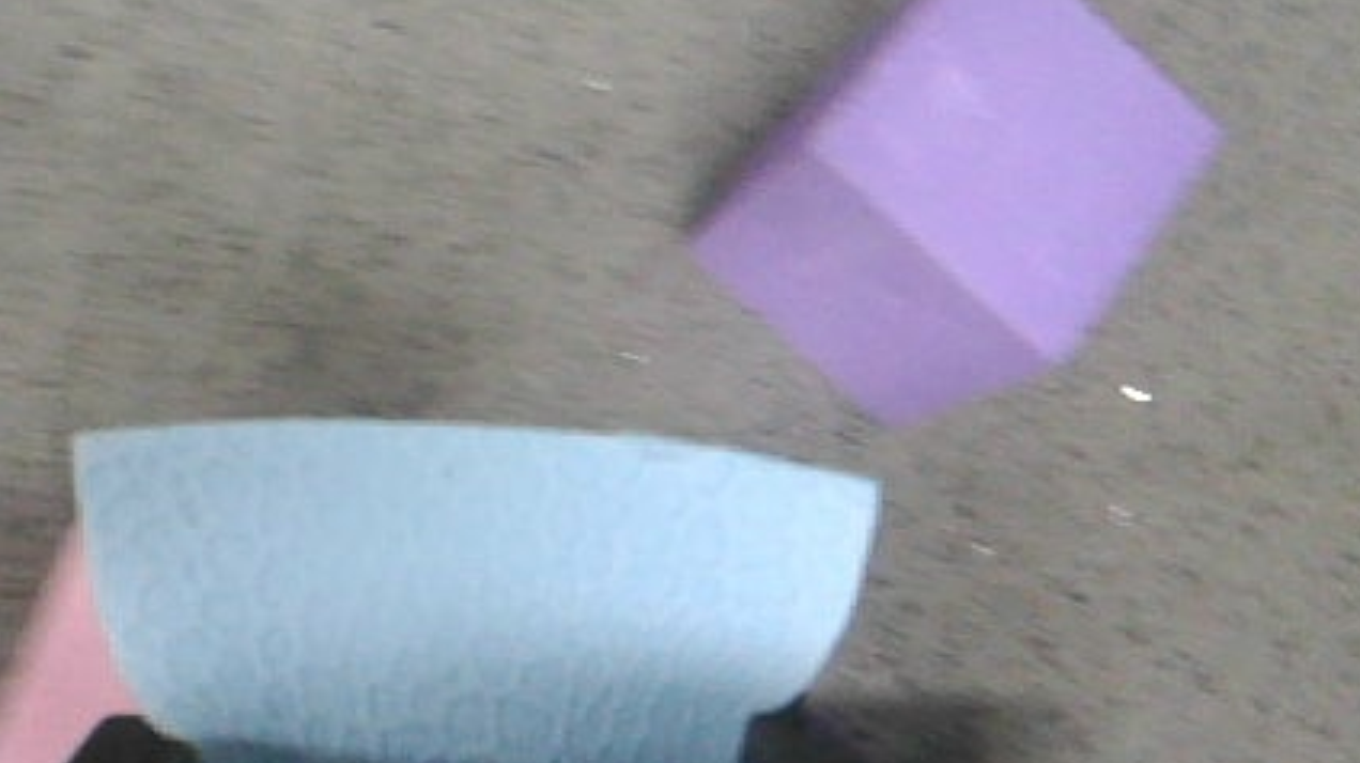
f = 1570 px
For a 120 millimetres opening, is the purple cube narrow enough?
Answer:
yes
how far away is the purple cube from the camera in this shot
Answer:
274 millimetres
